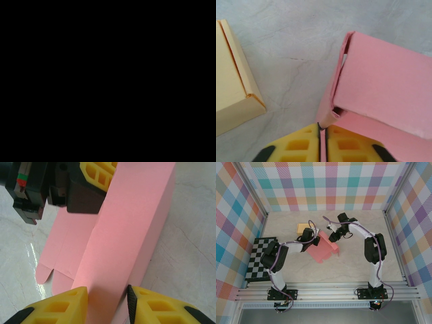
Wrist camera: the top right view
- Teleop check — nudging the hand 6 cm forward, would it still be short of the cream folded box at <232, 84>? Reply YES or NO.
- NO
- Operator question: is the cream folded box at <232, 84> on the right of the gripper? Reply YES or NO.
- NO
